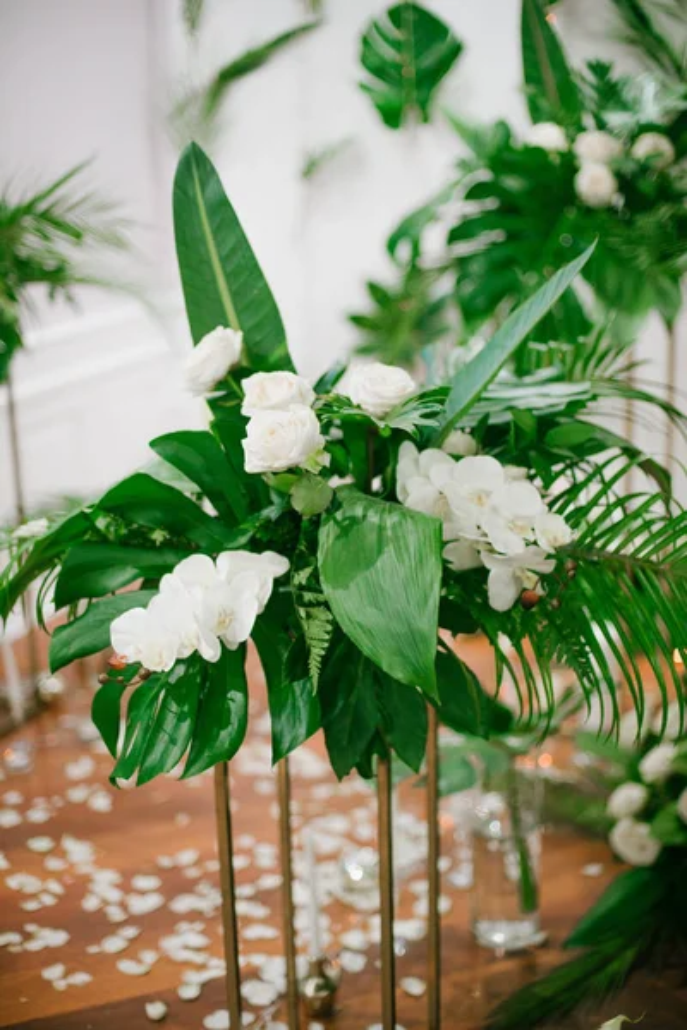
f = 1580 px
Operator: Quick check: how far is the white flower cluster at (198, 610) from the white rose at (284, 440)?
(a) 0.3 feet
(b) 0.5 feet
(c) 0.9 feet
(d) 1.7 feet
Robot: (b)
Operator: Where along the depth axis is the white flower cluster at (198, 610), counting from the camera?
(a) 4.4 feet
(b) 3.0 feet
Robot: (a)
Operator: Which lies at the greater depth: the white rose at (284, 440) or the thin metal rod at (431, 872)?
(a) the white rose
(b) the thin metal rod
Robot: (b)
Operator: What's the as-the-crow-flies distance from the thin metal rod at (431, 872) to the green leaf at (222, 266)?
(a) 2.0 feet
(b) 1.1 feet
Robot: (a)
